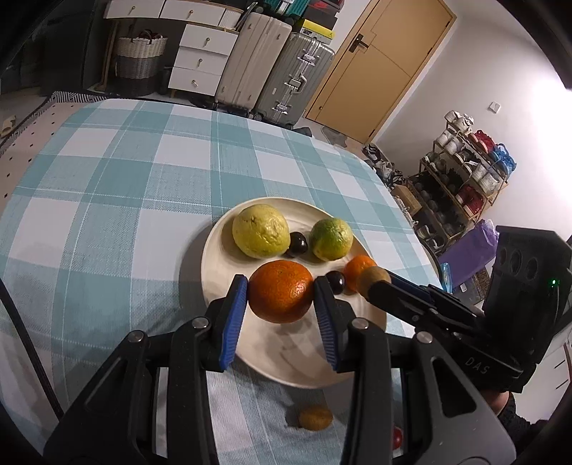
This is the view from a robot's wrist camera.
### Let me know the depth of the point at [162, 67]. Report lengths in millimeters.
approximately 1042 millimeters

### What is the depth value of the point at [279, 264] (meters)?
approximately 0.122 meters

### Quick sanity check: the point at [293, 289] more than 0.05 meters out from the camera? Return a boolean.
true

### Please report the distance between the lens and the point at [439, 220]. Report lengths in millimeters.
approximately 1315 millimeters

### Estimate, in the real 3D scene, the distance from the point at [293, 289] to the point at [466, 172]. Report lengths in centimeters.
approximately 166.7 centimeters

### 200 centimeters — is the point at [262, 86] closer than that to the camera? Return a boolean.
true

